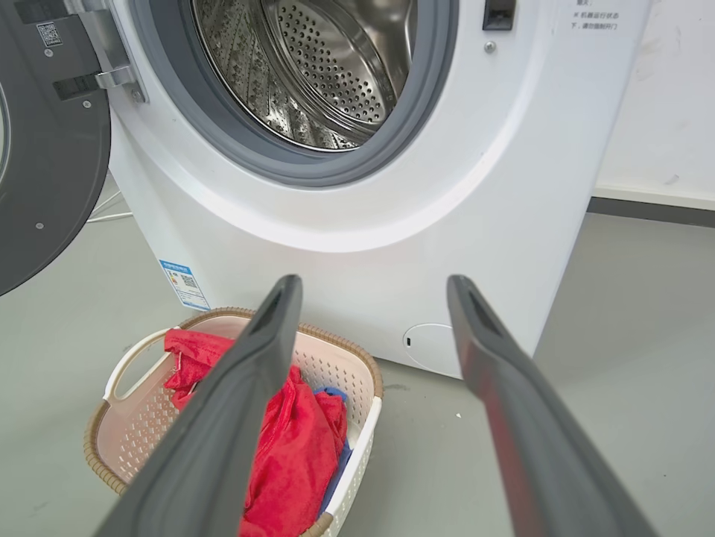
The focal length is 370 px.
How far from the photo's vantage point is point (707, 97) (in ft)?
2.179

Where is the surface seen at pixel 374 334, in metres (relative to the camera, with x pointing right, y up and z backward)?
(0.024, -0.096, -0.542)

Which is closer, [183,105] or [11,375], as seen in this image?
[183,105]

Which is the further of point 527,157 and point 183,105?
point 183,105

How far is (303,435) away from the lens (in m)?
0.411

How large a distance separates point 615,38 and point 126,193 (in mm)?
607

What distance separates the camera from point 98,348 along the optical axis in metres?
0.692

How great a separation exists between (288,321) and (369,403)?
1.284ft

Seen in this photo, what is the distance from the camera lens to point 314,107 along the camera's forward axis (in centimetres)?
70.4

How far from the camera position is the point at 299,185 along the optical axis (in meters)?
0.442

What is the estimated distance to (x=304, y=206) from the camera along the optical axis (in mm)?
456

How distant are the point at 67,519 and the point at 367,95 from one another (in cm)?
80.4

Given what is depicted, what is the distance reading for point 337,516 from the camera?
1.064ft

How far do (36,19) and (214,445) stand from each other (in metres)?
0.486

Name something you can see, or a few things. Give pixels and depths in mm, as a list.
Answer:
- grey gasket (334,171): 410 mm
- washing machine door (57,187): 418 mm

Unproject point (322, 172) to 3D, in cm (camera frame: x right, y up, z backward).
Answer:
(-4.1, 10.9, -41.8)

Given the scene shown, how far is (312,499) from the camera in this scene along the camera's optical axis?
368 millimetres

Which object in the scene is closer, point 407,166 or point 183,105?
point 407,166
